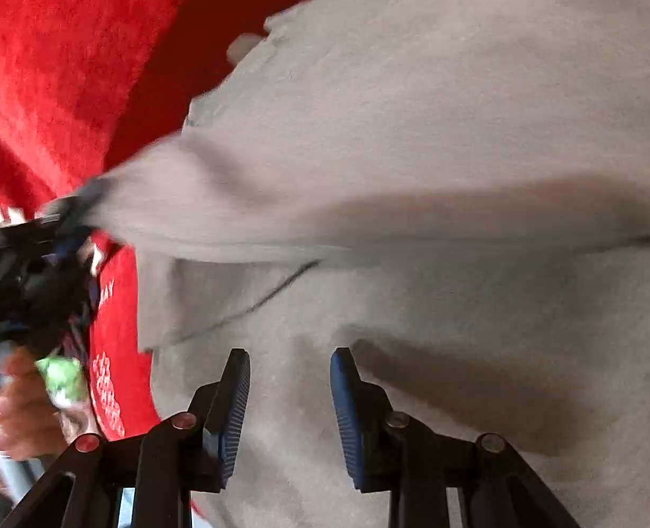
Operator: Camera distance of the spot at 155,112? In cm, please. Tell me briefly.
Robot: The spot at 155,112 sits about 26.6 cm away.
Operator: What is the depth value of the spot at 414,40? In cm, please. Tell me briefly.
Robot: 12.6 cm.
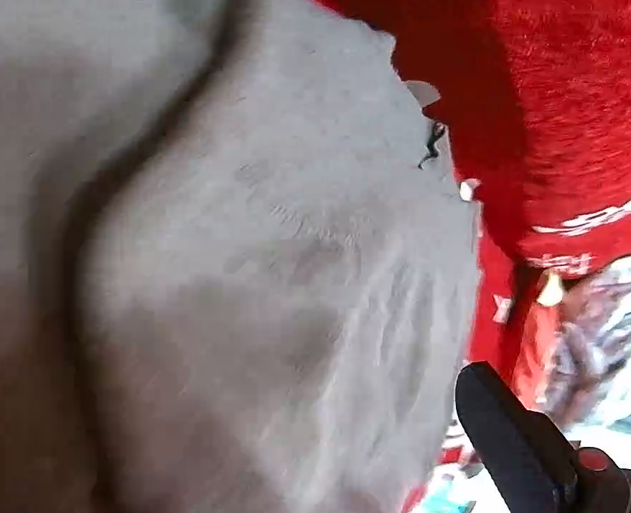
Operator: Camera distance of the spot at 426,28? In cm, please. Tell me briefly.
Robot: The spot at 426,28 sits about 23.1 cm away.
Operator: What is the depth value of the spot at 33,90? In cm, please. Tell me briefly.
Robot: 9.5 cm.
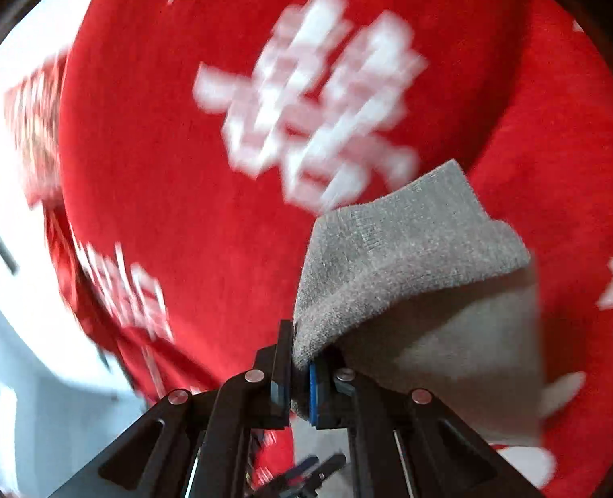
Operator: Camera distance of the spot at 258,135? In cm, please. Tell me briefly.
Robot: The spot at 258,135 sits about 20.9 cm away.
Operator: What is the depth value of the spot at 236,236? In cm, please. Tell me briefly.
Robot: 27.7 cm.
